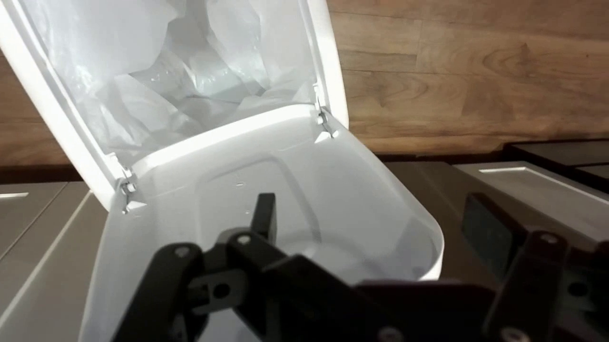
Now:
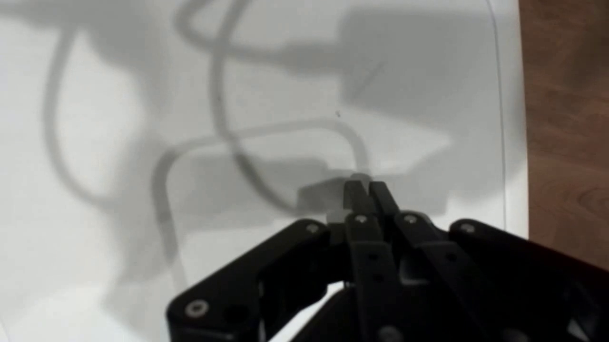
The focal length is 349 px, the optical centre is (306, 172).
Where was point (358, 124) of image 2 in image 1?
out of view
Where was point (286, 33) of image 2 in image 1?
out of view
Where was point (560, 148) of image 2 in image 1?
[464, 18]
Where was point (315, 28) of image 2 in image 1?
out of view
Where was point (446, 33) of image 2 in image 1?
out of view
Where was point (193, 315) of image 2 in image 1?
on the gripper
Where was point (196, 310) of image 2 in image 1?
on the gripper
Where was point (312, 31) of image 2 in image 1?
out of view
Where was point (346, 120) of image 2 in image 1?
out of view
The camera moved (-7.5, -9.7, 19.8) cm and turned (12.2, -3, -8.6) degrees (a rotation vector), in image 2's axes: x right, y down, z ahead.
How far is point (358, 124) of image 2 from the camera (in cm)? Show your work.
In image 1: out of view, so can't triangulate
Estimated depth ≈ 18.6 cm
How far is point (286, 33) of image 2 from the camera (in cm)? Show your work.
In image 1: out of view, so can't triangulate
Estimated depth ≈ 16.8 cm
